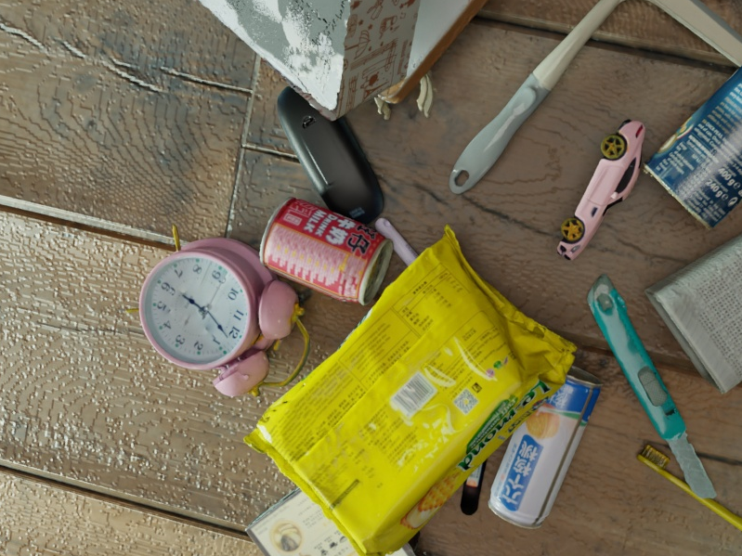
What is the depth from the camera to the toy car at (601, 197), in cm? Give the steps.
Edges: (639, 121), (572, 259)
Physical size across the view: about 12.3 cm
Size in pixels = sqrt((639 - 572)^2 + (259 - 121)^2) = 153 px
Focal length: about 850 px
Depth = focal length * physical size / size in pixels = 850 * 12.3 / 153 = 68.3 cm
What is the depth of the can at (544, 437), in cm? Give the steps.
Edges: (576, 367), (510, 523)
Physical size across the view: about 14.2 cm
Size in pixels = sqrt((576 - 510)^2 + (523 - 367)^2) = 169 px
Depth = focal length * physical size / size in pixels = 850 * 14.2 / 169 = 71.4 cm
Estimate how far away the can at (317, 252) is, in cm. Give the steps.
Edges: (266, 225), (385, 274)
Physical size across the view: about 10.8 cm
Size in pixels = sqrt((385 - 266)^2 + (274 - 225)^2) = 129 px
Depth = focal length * physical size / size in pixels = 850 * 10.8 / 129 = 71.2 cm
